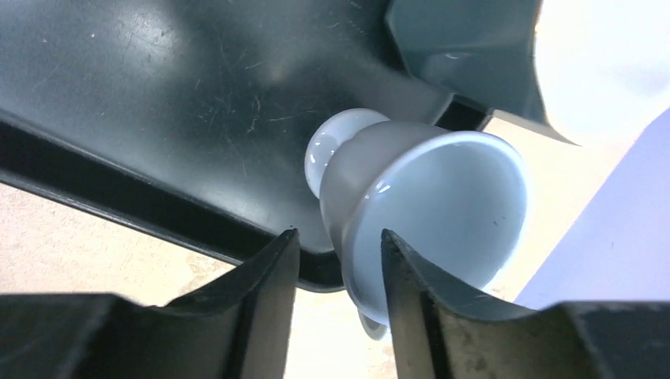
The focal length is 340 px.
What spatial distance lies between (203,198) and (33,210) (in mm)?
77

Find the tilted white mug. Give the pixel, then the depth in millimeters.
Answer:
(430, 209), 178 millimeters

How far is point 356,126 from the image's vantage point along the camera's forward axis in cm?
19.4

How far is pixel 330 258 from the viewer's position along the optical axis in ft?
0.767

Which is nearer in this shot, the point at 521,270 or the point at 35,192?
the point at 35,192

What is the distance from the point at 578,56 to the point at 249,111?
0.143 m

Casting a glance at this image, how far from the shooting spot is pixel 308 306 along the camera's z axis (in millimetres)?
252

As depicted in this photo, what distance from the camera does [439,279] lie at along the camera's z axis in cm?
8.9

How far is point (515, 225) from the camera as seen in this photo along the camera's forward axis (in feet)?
0.488

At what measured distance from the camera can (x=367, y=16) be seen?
0.593 feet

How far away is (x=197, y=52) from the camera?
0.526 feet

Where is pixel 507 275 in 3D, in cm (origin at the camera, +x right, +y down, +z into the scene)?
(15.8, 7.7, 32.4)

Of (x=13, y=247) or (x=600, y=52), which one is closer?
(x=600, y=52)

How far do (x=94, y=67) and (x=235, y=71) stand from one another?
60 millimetres

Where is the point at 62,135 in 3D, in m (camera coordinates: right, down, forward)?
(-0.127, -0.027, 0.155)

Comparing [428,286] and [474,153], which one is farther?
[474,153]

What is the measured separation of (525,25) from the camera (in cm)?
9.2

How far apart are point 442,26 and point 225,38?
0.328ft
